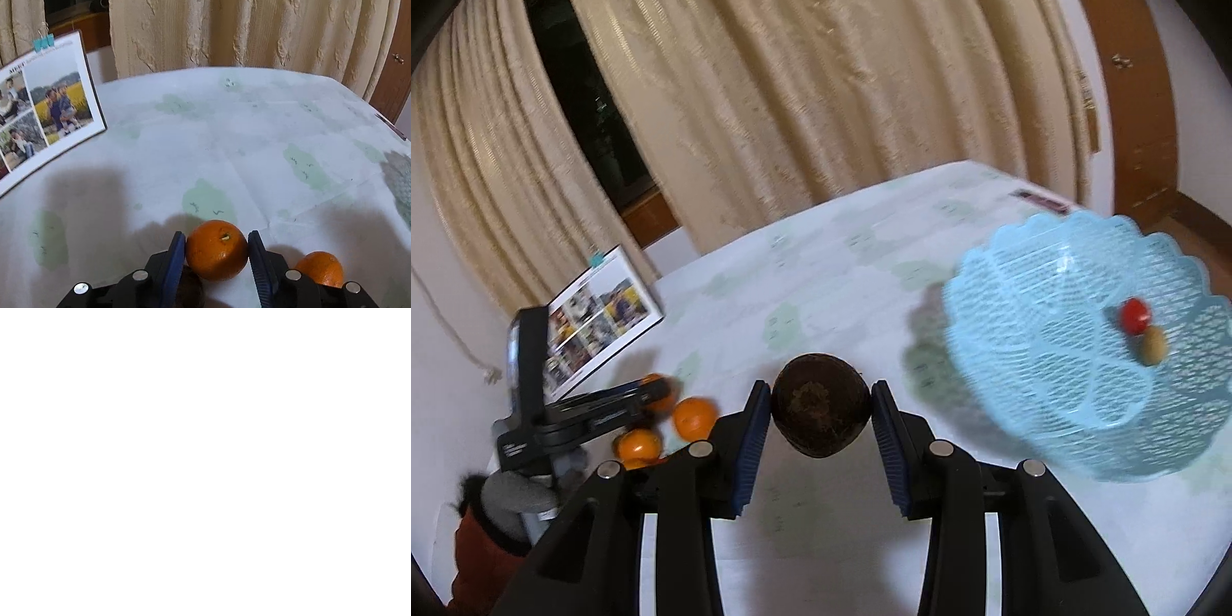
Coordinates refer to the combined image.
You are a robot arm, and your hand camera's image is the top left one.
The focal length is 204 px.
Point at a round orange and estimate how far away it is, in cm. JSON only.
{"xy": [217, 252], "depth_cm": 10.9}
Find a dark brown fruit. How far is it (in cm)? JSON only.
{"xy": [185, 303], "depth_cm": 10.1}
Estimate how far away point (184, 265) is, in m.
0.123
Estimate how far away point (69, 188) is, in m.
0.172
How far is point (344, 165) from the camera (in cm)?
22.4
